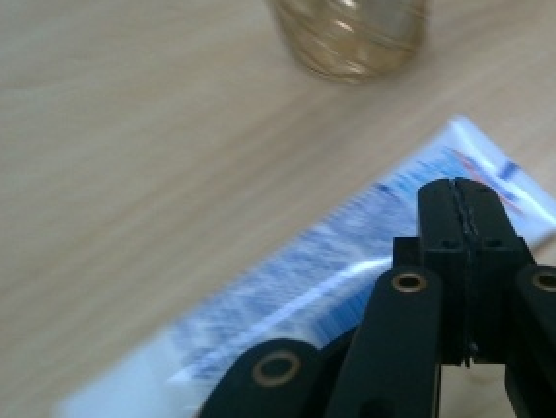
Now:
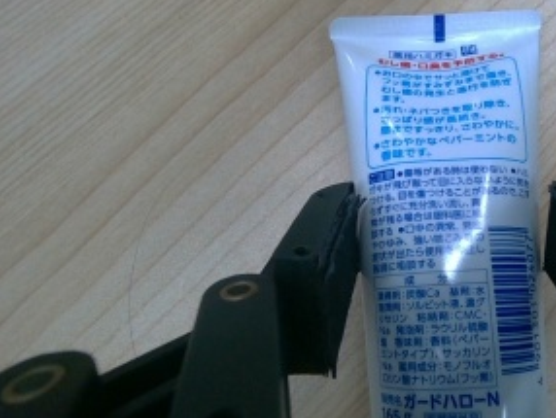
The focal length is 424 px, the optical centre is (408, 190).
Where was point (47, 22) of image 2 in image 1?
[101, 121]
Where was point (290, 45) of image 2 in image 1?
[269, 144]
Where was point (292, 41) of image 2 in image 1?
[271, 141]
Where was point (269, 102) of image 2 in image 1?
[246, 180]
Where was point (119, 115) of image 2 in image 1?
[132, 184]
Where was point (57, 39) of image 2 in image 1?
[104, 132]
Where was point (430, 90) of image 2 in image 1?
moved
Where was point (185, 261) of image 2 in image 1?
[151, 296]
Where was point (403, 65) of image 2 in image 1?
moved
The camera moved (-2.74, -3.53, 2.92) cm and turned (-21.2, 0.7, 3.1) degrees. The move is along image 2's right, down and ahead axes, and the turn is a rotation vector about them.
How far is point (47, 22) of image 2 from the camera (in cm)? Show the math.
In image 1: (101, 121)
Lens distortion: small
Without the rotation = (101, 121) rotated by (21.2, -0.7, -3.1) degrees = (42, -40)
Shift in y = -40 - 22 = -62 px
Pixels from centre = -40 - 190 = -230 px
Depth = (focal length · move down - pixels from centre · move ahead) / shift = (424 · (-3.53) - (-230) · 2.92) / (-62) = (-1496.72 - (-671.6)) / (-62) = -825.12 / (-62) = 13.3 cm
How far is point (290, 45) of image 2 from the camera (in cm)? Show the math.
In image 1: (269, 144)
Lens distortion: small
Without the rotation = (269, 144) rotated by (21.2, -0.7, -3.1) degrees = (239, -21)
Shift in y = -21 - 45 = -66 px
Pixels from centre = -21 - 190 = -211 px
Depth = (focal length · move down - pixels from centre · move ahead) / shift = (424 · (-3.53) - (-211) · 2.92) / (-66) = (-1496.72 - (-616.12)) / (-66) = -880.6 / (-66) = 13.3 cm
